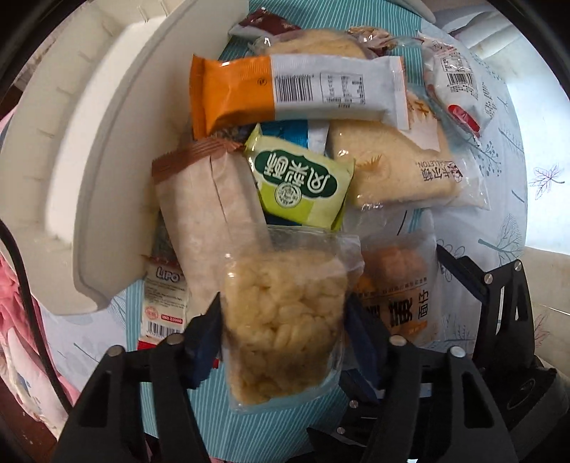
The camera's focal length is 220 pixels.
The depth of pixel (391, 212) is 0.155 metres.
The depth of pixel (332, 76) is 0.091 metres.
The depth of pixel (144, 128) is 0.090 metres.
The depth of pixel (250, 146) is 0.108 metres.
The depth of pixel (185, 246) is 0.116 metres.
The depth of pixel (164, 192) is 0.110 metres.
